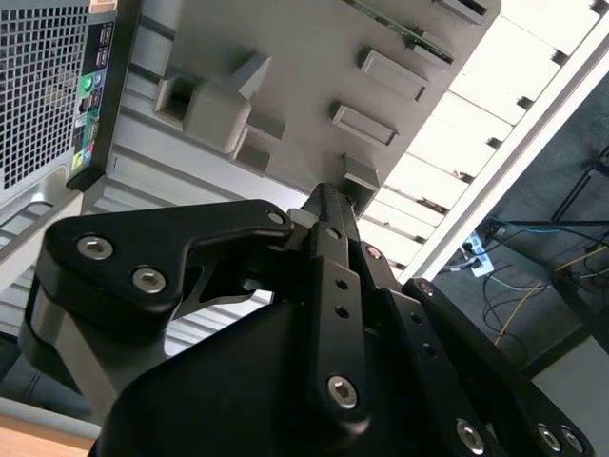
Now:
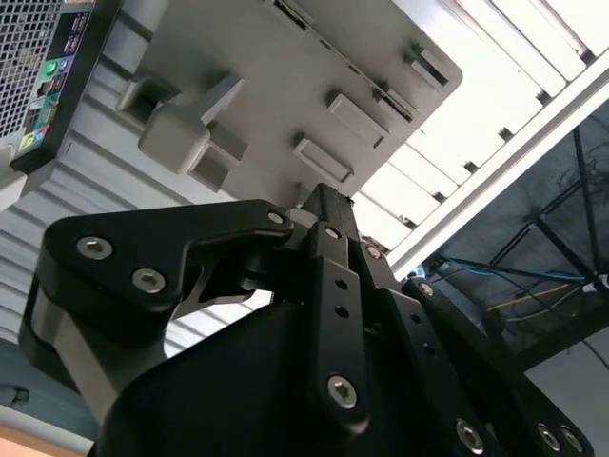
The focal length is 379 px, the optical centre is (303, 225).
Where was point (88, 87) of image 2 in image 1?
[123, 98]
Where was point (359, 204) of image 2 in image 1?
[408, 167]
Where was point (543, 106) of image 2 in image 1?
[600, 17]
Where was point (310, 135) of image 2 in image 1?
[347, 101]
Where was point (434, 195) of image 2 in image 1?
[488, 142]
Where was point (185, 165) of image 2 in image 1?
[230, 142]
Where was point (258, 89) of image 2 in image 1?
[286, 64]
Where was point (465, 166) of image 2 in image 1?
[518, 103]
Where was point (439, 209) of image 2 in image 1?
[494, 158]
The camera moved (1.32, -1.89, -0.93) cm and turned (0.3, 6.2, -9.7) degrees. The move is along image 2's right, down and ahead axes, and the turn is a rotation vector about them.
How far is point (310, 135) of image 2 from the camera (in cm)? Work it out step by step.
In image 1: (347, 101)
Lens distortion: small
With the camera's turn undone = (347, 101) rotated by (-0.3, -6.2, 9.7) degrees = (326, 110)
Parallax in y = 110 − 135 = -25 px
Pixels from centre = 110 − 225 = -115 px
Depth = (focal length × move down − pixels from centre × move ahead) / parallax = (379 × (-1.89) − (-115) × (-0.93)) / (-25) = (-716.31 − 106.95) / (-25) = -823.26 / (-25) = 32.9 cm
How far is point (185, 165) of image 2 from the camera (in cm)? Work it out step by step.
In image 1: (230, 142)
Lens distortion: small
With the camera's turn undone = (230, 142) rotated by (-0.3, -6.2, 9.7) degrees = (202, 127)
Parallax in y = 127 − 165 = -38 px
Pixels from centre = 127 − 225 = -98 px
Depth = (focal length × move down − pixels from centre × move ahead) / parallax = (379 × (-1.89) − (-98) × (-0.93)) / (-38) = (-716.31 − 91.14) / (-38) = -807.45 / (-38) = 21.2 cm
